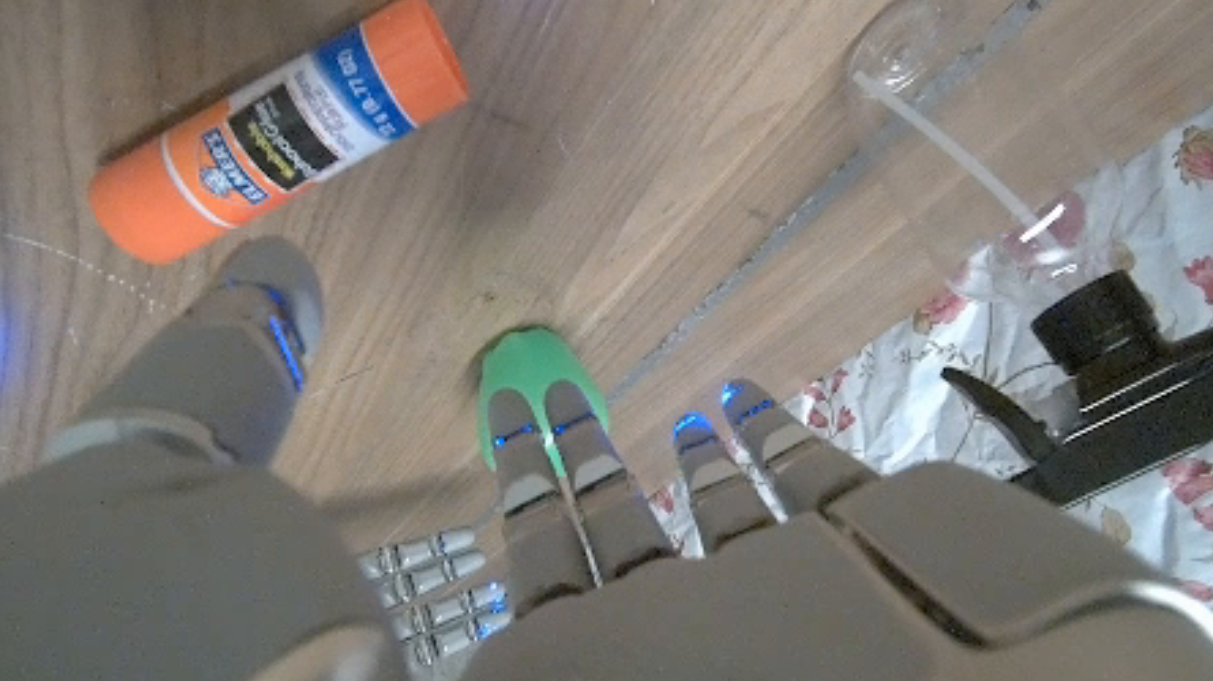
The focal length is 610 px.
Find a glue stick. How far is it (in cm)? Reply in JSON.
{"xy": [347, 99], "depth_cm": 16.0}
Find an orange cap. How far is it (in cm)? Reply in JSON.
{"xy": [412, 55], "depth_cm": 15.8}
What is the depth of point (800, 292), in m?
0.421
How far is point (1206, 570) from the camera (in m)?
0.402
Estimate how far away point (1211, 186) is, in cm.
40.5
